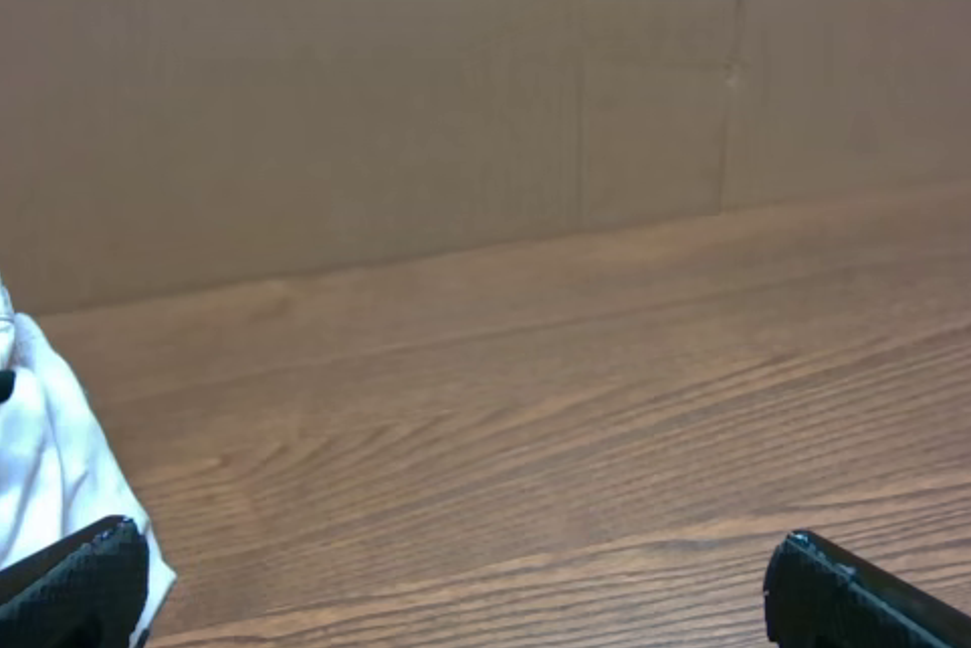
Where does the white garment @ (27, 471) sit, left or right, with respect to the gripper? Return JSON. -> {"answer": "left"}
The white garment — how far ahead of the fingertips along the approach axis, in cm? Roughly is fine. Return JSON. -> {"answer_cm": 17}
